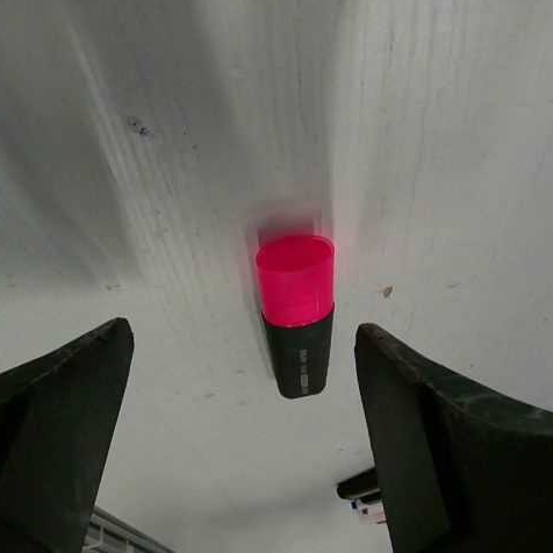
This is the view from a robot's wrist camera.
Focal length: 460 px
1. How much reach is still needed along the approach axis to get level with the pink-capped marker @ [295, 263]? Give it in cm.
1.6 cm
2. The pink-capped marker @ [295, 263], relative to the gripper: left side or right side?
Right
